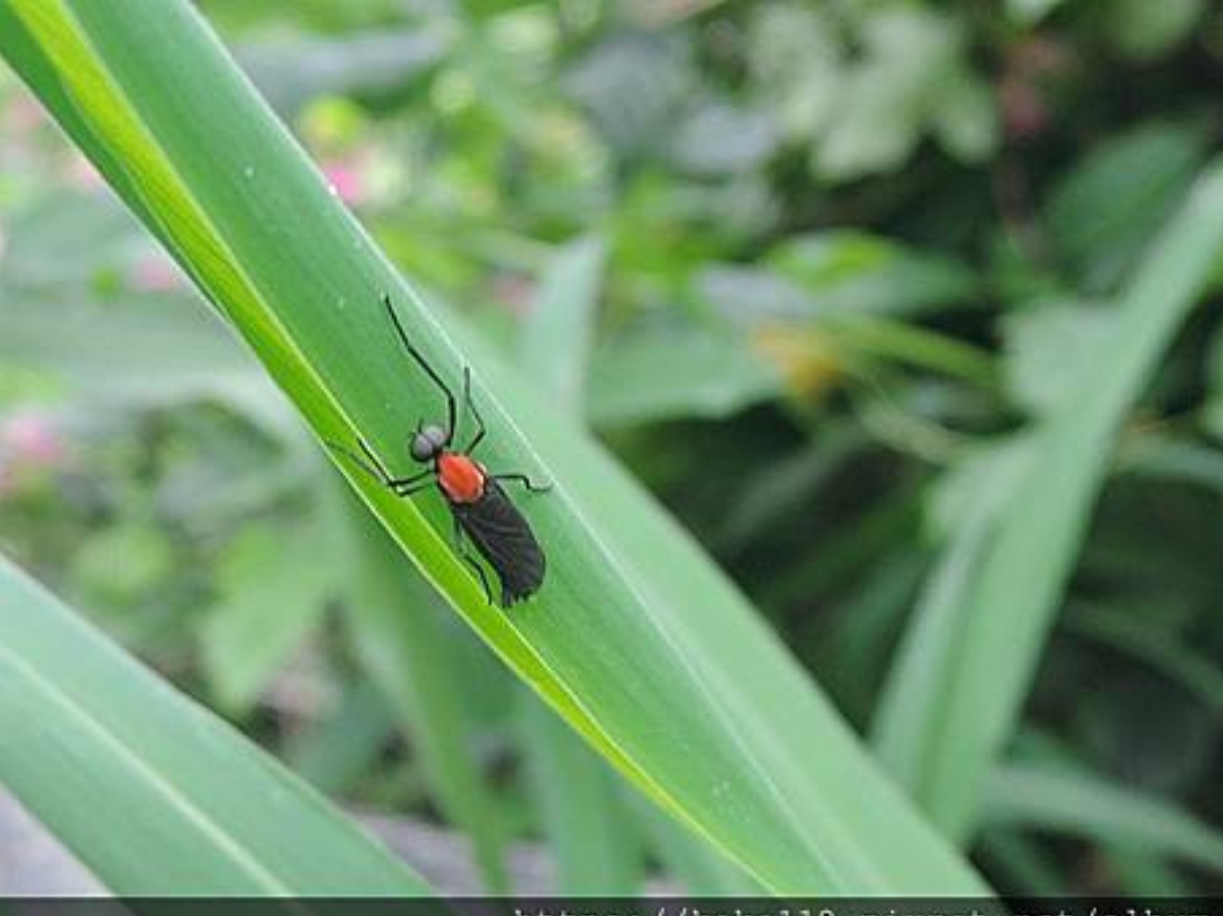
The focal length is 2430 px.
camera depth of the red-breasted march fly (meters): 0.130
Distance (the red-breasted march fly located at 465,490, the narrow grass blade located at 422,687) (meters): 0.081
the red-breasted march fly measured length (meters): 0.017
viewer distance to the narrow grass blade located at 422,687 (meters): 0.209
